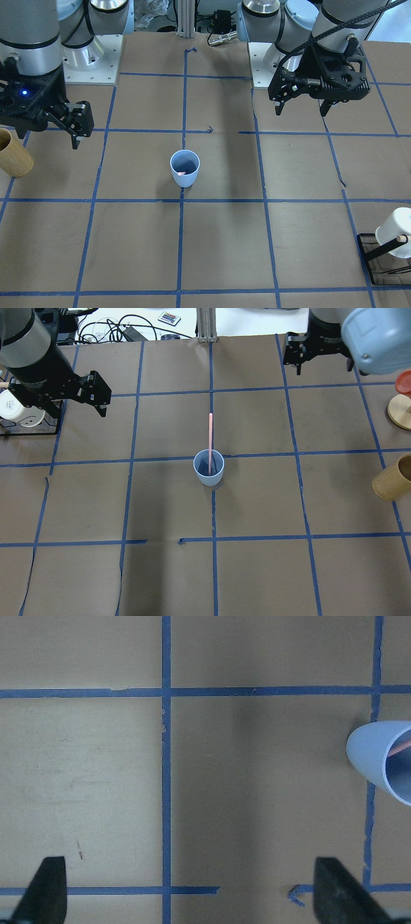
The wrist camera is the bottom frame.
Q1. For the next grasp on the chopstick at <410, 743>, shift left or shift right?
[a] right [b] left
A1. a

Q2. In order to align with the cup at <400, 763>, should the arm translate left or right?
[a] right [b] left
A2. a

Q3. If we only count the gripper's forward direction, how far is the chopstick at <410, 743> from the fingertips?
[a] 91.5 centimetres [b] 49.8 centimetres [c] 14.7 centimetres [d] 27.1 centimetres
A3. d

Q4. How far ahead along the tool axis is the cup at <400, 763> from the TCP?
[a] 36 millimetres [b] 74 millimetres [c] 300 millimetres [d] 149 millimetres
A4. c

